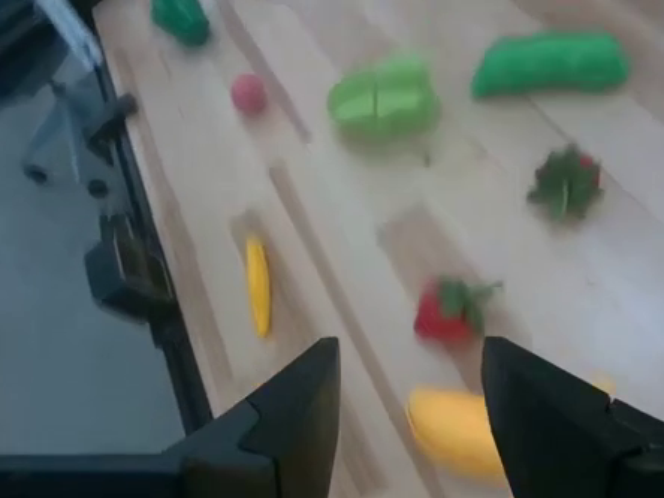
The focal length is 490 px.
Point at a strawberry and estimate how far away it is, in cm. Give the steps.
Pixel: (449, 319)
Edges: (450, 341), (459, 280)
Size in the image = √((459 - 450)² + (341 - 280)²) = 62 px
Real size ≈ 3.2 cm
Depth = focal length × real size / size in the image = 490 × 3.2 / 62 = 25.3 cm
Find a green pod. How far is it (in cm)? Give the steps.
Pixel: (552, 60)
Edges: (479, 66), (625, 58)
Size in the image = √((625 - 479)² + (66 - 58)²) = 146 px
Real size ≈ 8.6 cm
Depth = focal length × real size / size in the image = 490 × 8.6 / 146 = 28.9 cm
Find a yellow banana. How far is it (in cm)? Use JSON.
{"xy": [256, 266], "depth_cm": 32.0}
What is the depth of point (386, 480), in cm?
25.1
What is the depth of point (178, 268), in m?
0.356
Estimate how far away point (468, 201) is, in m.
0.302
